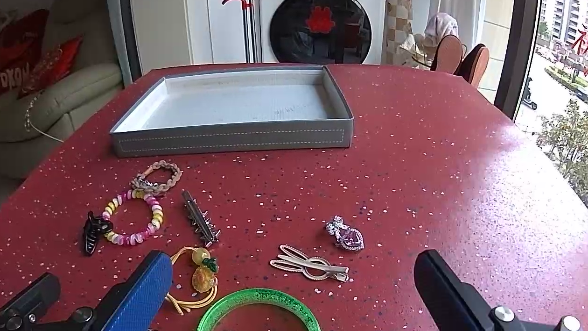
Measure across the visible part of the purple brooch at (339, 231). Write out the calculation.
Real span ≈ 3.4 cm
Opposite edges: (327, 222), (362, 249)
Apparent span = √((362 - 327)² + (249 - 222)²) = 44 px
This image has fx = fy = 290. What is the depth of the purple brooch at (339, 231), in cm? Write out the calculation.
Distance from the camera = focal length × real span / apparent span = 290 × 3.4 / 44 = 22.4 cm
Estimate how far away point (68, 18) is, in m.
1.171
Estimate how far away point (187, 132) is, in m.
0.301
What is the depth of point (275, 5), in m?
1.204
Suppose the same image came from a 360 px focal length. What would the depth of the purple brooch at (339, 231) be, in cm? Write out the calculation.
Distance from the camera = focal length × real span / apparent span = 360 × 3.4 / 44 = 27.8 cm
